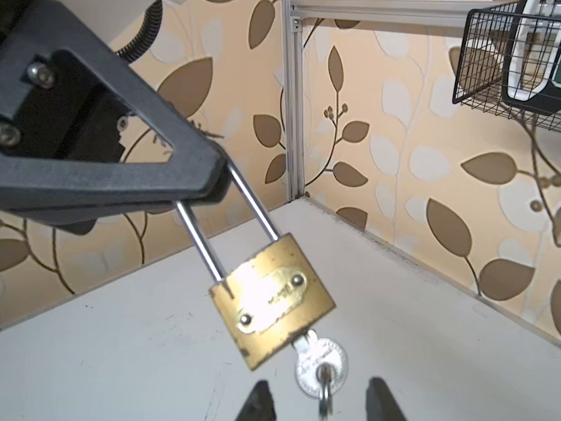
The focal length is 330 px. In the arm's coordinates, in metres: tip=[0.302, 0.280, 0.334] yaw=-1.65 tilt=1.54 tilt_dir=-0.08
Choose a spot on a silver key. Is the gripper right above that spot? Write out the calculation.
Silver key: at (321, 365)
Going straight down, the gripper lands at: (317, 397)
Error right in the image ≈ 0.000 m
Error up in the image ≈ 0.007 m
Image right, in the arm's axes = (cos(yaw), sin(yaw)) = (cos(-1.65), sin(-1.65)) = (-0.079, -0.997)
Image up, in the arm's axes = (-sin(yaw), cos(yaw)) = (0.997, -0.079)
Move = error right × image right + error up × image up = 0.000 × (-0.079, -0.997) + 0.007 × (0.997, -0.079) = (0.007, -0.001) m
New position = tip + move = (0.302, 0.280) + (0.007, -0.001) = (0.309, 0.279) m
Length of the move = √(0.007² + (-0.001)²) = 0.007 m
Lined up (within 0.02 m)? 0.007 < 0.02, so yes
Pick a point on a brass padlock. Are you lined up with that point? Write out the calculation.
Brass padlock: at (274, 301)
Going straight down, the gripper lands at: (317, 397)
Error right in the image ≈ -0.013 m
Error up in the image ≈ 0.014 m
Image right, in the arm's axes = (cos(yaw), sin(yaw)) = (cos(-1.65), sin(-1.65)) = (-0.079, -0.997)
Image up, in the arm's axes = (-sin(yaw), cos(yaw)) = (0.997, -0.079)
Move = error right × image right + error up × image up = -0.013 × (-0.079, -0.997) + 0.014 × (0.997, -0.079) = (0.015, 0.012) m
New position = tip + move = (0.302, 0.280) + (0.015, 0.012) = (0.317, 0.292) m
Length of the move = √(0.015² + 0.012²) = 0.019 m
Lined up (within 0.02 m)? 0.019 < 0.02, so yes
